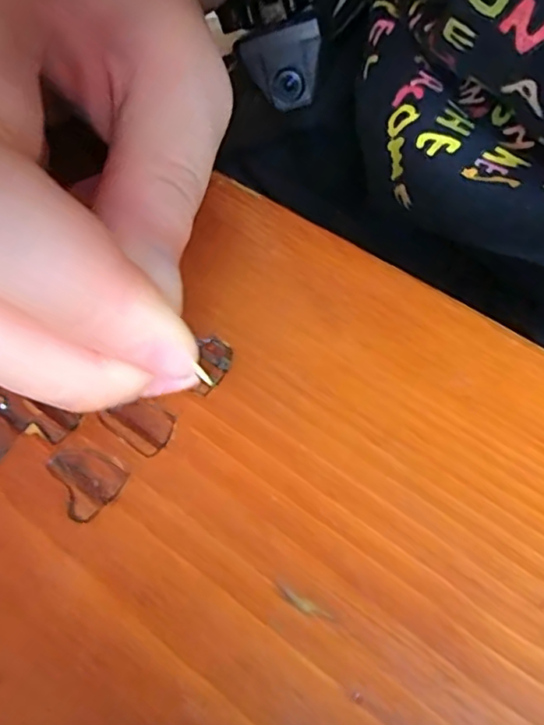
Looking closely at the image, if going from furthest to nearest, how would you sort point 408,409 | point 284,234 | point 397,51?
1. point 397,51
2. point 284,234
3. point 408,409

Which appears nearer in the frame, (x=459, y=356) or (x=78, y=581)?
(x=78, y=581)

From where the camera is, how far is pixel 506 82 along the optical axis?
0.164 meters

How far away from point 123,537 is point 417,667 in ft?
0.178

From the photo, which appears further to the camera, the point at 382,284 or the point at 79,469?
the point at 382,284

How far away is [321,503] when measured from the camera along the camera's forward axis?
102 mm

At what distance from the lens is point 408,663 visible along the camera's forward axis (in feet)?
0.300

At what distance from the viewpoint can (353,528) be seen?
100 millimetres

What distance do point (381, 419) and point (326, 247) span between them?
0.150 ft

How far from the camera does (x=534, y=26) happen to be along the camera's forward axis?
0.143 m

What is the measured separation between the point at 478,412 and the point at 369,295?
0.114 feet

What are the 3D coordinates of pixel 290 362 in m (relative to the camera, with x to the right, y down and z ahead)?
(0.004, 0.000, 0.115)

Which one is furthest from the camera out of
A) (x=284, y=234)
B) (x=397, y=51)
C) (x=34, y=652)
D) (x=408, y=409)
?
(x=397, y=51)

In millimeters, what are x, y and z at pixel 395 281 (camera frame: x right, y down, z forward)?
(28, -19, 127)

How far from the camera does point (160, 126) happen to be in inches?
3.90

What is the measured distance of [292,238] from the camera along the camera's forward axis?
0.134 m

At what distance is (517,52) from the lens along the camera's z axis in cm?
15.2

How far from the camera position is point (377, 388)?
4.45 inches

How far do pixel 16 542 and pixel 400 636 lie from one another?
6.8cm

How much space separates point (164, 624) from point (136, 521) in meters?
0.018

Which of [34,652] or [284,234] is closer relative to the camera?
[34,652]

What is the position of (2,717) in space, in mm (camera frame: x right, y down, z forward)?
(-41, 54, 84)
